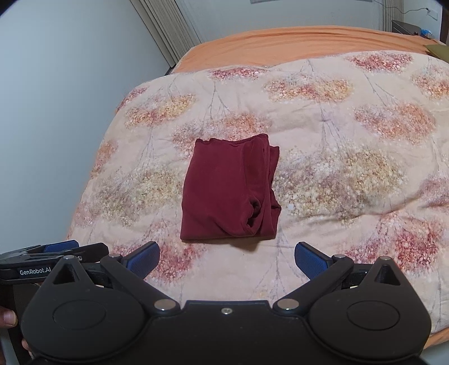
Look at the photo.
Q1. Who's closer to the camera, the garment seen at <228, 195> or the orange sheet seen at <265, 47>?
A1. garment

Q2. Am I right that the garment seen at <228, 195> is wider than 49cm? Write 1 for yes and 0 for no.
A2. 0

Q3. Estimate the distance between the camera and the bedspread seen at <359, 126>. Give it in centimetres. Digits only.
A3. 44.4

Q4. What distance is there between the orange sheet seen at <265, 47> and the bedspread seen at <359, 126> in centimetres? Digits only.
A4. 87.1

